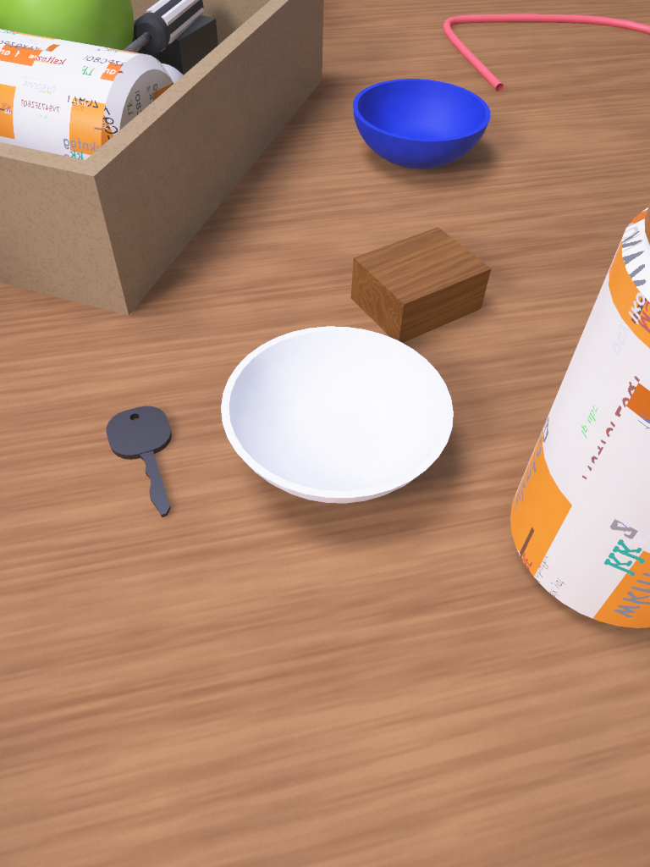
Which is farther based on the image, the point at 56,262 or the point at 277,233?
the point at 277,233

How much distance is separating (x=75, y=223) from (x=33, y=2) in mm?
171

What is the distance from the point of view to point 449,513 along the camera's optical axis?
269 mm

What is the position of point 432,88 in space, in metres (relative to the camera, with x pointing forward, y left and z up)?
(0.460, -0.073, 0.235)

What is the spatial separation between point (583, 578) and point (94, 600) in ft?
0.555

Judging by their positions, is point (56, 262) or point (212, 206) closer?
point (56, 262)

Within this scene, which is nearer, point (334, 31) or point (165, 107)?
point (165, 107)

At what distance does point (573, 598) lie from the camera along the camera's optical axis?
0.233 metres

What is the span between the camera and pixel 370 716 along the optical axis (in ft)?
0.715

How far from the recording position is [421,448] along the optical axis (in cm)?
27.1

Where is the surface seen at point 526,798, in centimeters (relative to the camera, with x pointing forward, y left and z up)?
(20.4, -6.1, -11.0)

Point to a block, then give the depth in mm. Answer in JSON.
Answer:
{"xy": [419, 284], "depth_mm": 323}

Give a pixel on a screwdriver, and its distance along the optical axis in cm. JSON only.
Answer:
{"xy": [163, 24], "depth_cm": 43.2}

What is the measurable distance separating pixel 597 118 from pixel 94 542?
46.3 cm

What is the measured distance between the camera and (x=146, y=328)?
13.21 inches

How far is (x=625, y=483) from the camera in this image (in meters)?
0.188

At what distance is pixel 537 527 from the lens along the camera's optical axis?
23.3 centimetres

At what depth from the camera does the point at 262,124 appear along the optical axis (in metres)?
0.440

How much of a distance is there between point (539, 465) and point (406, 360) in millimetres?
84
